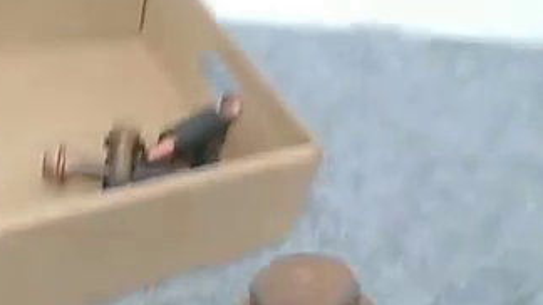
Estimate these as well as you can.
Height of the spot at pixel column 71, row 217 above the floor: 6.1 centimetres
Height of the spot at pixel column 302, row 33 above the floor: 0.0 centimetres
